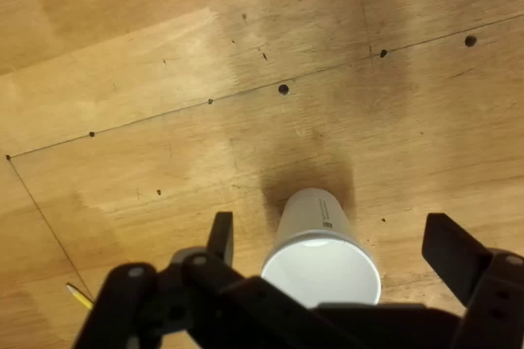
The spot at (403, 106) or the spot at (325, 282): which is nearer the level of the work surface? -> The spot at (403, 106).
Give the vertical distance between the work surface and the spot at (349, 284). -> 8.9 cm.
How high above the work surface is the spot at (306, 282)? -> 7.1 cm.
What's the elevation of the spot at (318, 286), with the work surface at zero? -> 7.6 cm.
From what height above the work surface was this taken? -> 33.0 cm.
